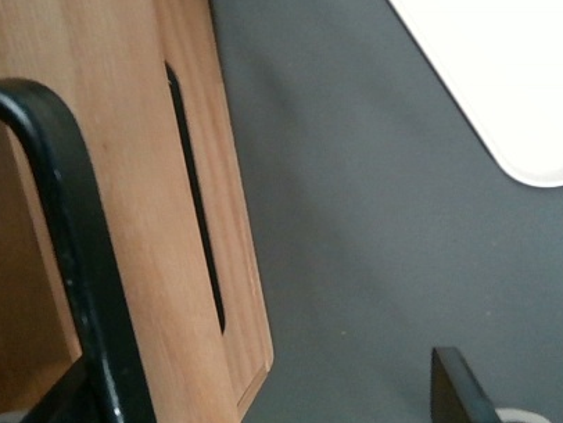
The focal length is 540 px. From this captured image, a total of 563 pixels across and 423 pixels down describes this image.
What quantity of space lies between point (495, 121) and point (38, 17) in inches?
10.94

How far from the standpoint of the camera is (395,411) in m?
0.449

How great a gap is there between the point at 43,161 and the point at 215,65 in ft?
0.938

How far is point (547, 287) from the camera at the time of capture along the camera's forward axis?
1.219 ft

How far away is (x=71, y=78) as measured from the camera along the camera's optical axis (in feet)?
0.596

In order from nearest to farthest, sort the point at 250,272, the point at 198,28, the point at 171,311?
the point at 171,311, the point at 198,28, the point at 250,272

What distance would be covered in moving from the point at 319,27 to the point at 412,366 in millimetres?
272

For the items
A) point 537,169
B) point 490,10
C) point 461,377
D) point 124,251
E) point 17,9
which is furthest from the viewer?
point 537,169

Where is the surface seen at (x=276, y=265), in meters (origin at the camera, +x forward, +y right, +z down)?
(0.441, -0.004, 0.044)

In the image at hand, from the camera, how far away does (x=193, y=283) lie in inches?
9.26

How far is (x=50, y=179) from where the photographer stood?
118 mm

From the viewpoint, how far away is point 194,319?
0.757ft

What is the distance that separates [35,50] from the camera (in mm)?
168

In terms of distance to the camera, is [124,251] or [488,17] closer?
[124,251]

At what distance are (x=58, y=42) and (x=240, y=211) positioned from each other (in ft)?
0.825

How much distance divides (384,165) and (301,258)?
10.4 centimetres

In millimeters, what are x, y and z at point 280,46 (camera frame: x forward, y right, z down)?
(377, 0, -119)

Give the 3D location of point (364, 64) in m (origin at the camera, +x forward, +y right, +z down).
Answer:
(0.361, 0.057, -0.102)

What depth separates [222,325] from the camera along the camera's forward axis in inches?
14.92

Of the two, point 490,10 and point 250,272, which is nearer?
point 490,10

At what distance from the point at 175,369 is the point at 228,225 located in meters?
0.189

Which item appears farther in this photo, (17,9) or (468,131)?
(468,131)

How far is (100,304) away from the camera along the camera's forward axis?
0.124 m
